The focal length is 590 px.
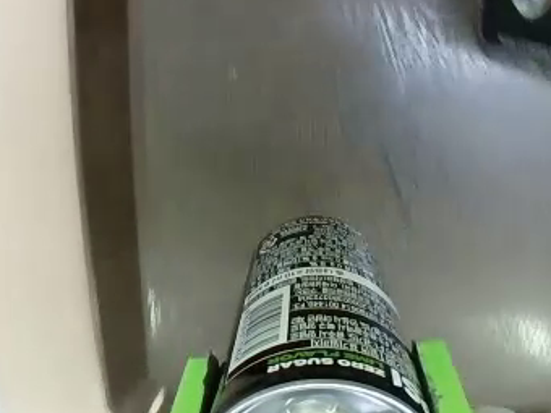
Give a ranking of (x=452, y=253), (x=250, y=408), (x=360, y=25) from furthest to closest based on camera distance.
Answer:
(x=452, y=253) → (x=360, y=25) → (x=250, y=408)

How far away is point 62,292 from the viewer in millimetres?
297

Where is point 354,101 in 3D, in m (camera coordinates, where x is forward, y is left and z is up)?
(0.264, -0.036, 0.048)

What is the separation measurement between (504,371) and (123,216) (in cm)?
23.9

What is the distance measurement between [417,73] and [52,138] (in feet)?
0.570

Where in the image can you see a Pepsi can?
[311, 295]

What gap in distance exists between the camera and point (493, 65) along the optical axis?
25.9 cm

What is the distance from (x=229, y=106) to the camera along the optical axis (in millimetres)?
263

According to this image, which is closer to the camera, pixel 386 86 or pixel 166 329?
pixel 386 86

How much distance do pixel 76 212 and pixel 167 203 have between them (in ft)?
0.155

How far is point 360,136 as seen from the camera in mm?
271

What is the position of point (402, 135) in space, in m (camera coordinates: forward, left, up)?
(0.271, -0.060, 0.033)

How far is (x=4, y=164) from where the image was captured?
270 millimetres

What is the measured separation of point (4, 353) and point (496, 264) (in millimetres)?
283

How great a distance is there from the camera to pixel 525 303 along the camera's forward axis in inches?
12.28

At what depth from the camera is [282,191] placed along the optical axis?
28.0cm

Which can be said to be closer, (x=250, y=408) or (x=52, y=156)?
(x=250, y=408)

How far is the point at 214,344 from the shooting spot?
31.0 cm
